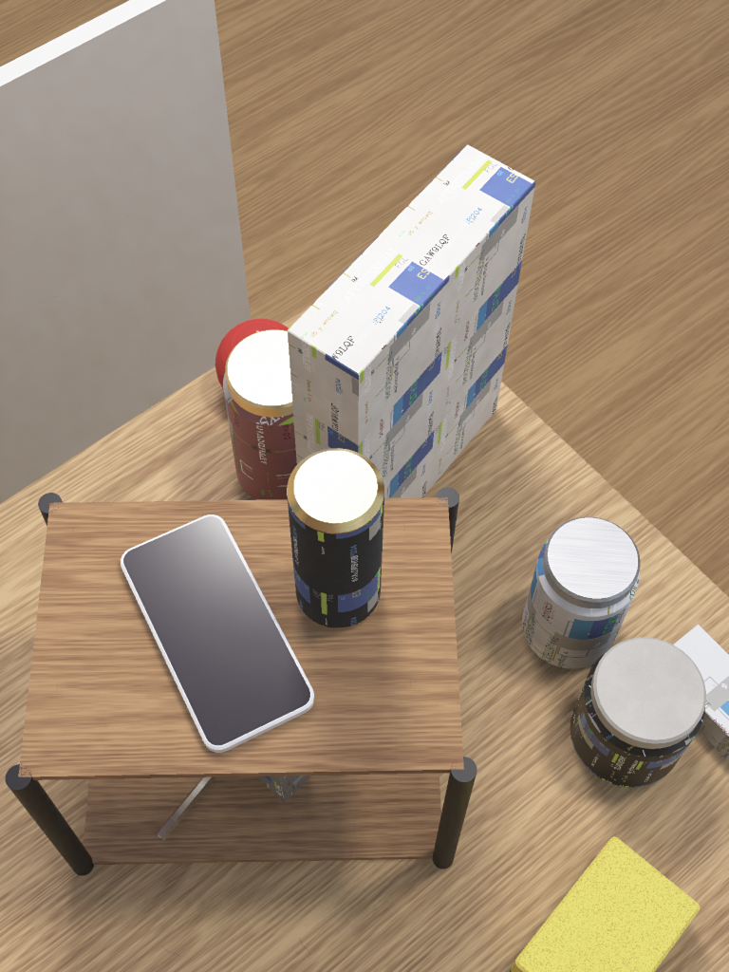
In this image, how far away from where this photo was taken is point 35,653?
31.34 inches

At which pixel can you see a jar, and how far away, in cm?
(638,712), 89.7 cm

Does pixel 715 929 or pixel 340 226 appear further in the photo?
pixel 340 226

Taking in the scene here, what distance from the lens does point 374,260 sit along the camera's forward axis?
0.853m

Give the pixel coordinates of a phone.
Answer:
(216, 633)

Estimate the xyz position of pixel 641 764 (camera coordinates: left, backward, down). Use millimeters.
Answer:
(-195, -918, 197)

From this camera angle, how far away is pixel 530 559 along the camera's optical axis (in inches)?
41.89

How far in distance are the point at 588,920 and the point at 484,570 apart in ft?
0.954

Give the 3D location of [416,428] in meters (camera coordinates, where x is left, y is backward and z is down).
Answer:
(-0.039, -0.969, -0.043)

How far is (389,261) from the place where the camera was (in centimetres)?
85.3

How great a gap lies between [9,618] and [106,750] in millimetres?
303

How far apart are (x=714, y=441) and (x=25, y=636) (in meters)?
1.274

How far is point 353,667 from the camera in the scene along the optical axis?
79.3 cm

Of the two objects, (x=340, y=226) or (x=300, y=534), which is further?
(x=340, y=226)

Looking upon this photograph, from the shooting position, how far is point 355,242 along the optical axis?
2.189m

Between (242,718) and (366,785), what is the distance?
0.739 ft

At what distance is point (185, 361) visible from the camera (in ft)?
5.234

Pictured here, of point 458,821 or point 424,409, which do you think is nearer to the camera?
point 458,821

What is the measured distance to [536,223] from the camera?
7.260ft
